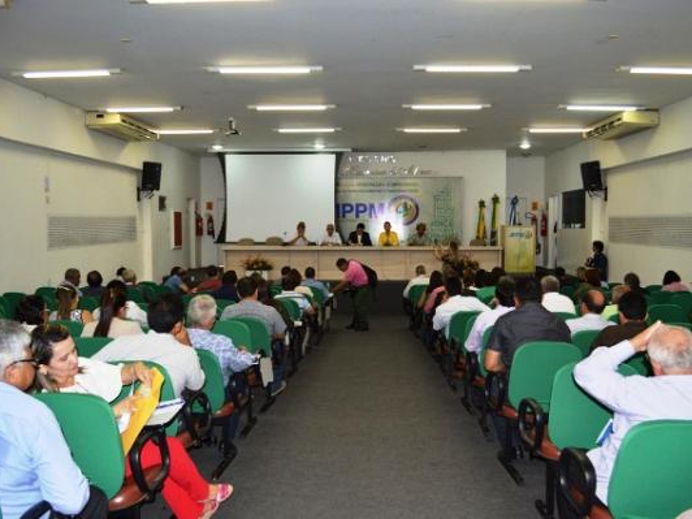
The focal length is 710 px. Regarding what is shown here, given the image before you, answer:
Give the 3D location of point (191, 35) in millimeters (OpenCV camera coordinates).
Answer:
(-1626, -2361, 7491)

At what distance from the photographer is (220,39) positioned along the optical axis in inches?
302

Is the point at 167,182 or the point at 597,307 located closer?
the point at 597,307

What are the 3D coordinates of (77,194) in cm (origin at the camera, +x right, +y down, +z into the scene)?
(-489, -118, 1294)

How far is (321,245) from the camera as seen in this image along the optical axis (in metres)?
16.2

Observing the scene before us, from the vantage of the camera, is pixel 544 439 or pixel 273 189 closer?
pixel 544 439

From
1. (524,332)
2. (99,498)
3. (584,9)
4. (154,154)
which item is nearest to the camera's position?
(99,498)

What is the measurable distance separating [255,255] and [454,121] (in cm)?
499

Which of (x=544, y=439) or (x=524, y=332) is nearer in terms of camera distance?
(x=544, y=439)

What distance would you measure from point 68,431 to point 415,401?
13.7 ft

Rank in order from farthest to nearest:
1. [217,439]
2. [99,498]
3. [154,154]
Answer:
[154,154] → [217,439] → [99,498]

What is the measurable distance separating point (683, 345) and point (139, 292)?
6.98 m

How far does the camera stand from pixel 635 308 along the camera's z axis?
14.5 feet

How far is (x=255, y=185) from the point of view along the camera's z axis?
1826 cm

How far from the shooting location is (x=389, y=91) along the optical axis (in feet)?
34.8

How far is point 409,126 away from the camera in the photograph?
14.4m

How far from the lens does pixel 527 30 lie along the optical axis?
728 cm

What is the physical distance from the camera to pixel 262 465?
475cm

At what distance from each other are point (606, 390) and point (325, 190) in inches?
617

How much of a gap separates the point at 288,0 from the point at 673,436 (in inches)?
202

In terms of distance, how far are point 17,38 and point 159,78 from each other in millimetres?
2315

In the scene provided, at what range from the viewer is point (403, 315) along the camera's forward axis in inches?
522

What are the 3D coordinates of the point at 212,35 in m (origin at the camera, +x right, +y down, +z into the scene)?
(-1.41, -2.37, 7.50)
